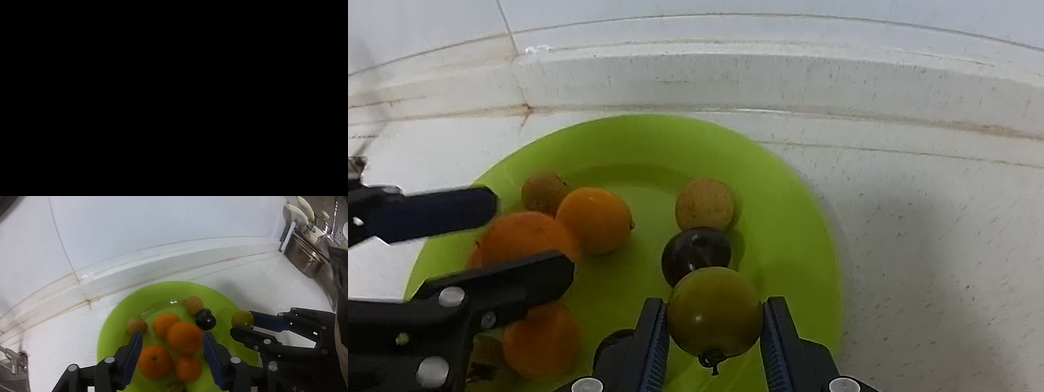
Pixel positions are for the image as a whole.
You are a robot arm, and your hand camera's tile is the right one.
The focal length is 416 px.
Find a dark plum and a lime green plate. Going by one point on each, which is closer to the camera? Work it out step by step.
Dark plum: pixel (696, 253), depth ≈ 16.7 cm
Lime green plate: pixel (796, 206), depth ≈ 18.7 cm
Compare the depths: 16.7 < 18.7
Answer: dark plum
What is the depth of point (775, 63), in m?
0.236
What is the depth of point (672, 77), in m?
0.257
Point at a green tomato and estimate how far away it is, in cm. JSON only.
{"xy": [713, 318], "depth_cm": 10.7}
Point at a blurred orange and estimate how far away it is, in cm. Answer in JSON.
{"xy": [528, 240], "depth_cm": 15.1}
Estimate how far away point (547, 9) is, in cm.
24.5
